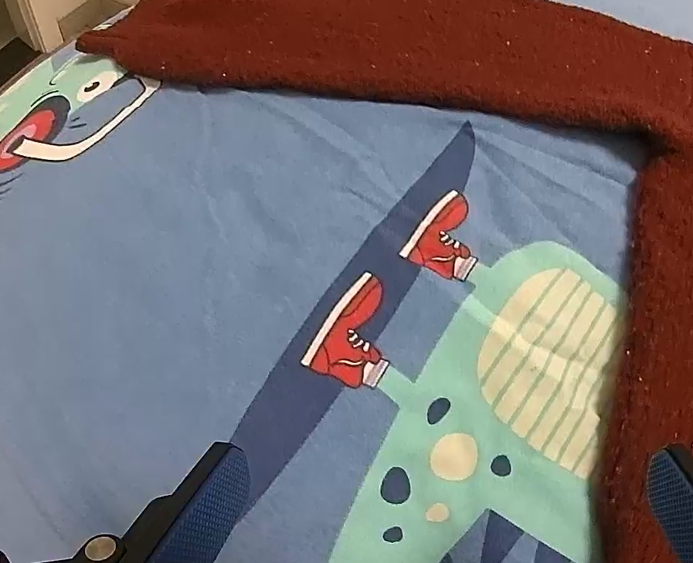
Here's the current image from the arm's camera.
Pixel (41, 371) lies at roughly 18.1 centimeters from the camera.
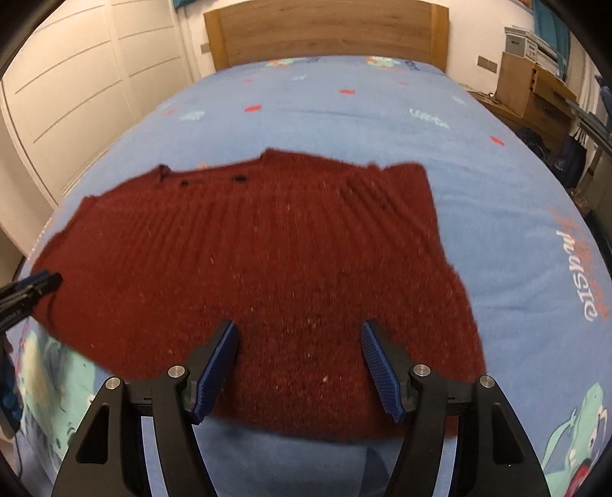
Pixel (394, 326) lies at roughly 12.0 centimeters from the camera.
